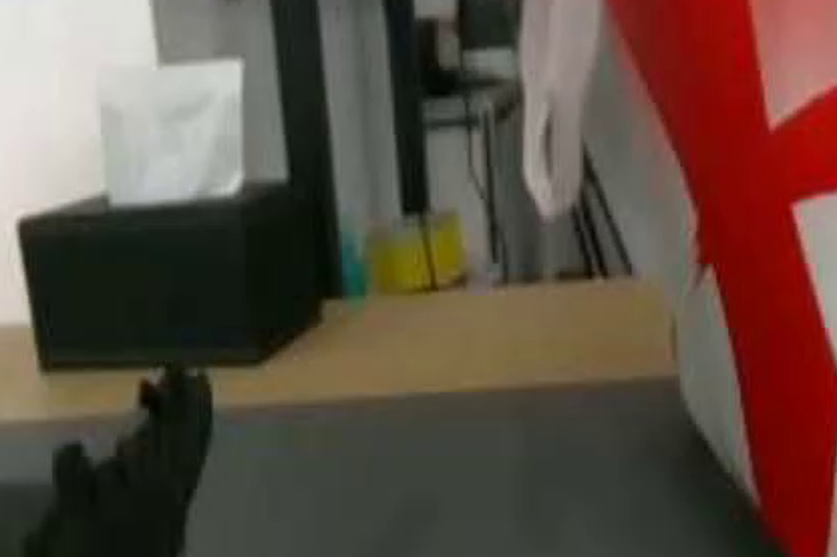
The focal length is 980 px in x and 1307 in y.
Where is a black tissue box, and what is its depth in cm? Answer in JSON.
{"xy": [196, 284], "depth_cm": 75.4}
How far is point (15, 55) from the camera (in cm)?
91.3
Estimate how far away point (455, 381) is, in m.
0.690
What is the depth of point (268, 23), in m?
1.119
